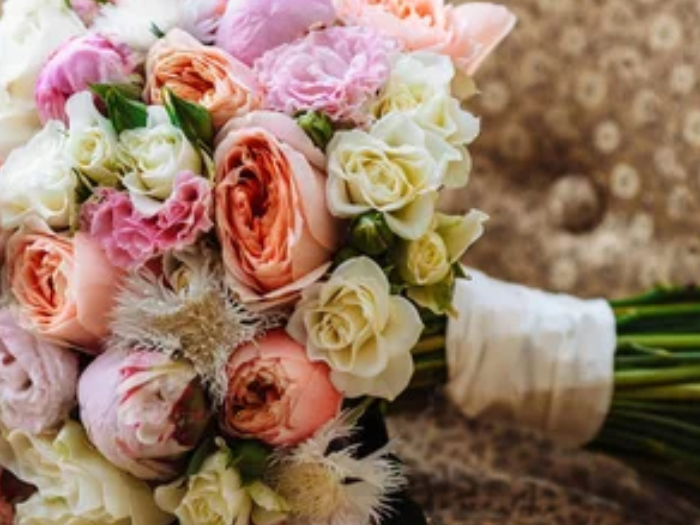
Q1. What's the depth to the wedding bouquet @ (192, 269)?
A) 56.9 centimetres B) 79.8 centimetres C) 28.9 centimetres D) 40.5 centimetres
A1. B)

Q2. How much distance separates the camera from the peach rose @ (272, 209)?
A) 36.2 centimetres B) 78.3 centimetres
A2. B)

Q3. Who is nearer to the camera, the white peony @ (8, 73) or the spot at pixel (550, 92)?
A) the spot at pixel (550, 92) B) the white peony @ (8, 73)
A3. B)

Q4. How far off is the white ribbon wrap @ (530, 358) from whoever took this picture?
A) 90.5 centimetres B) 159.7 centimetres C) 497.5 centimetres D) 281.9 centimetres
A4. A)

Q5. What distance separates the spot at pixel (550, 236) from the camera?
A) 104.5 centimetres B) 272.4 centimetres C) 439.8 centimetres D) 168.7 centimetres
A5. A)

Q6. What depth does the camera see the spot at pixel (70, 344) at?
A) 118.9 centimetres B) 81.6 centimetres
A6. B)

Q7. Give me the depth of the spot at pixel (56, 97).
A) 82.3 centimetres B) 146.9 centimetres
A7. A)

